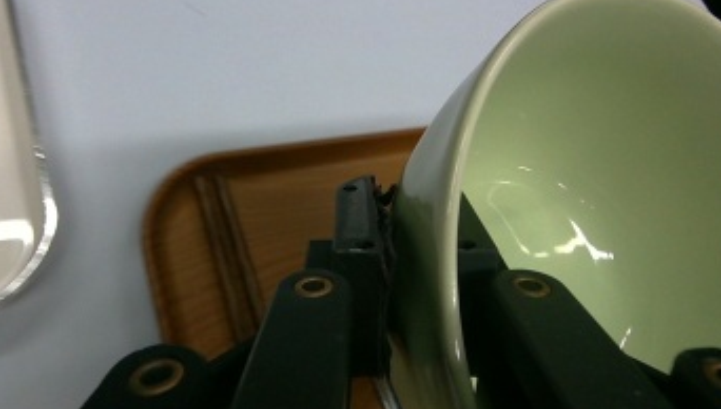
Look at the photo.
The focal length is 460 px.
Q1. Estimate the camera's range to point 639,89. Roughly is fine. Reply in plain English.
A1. The camera is 11 cm from point 639,89.

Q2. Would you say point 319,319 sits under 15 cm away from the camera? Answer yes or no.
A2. yes

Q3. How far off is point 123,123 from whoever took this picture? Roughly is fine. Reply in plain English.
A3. Looks like 17 cm.

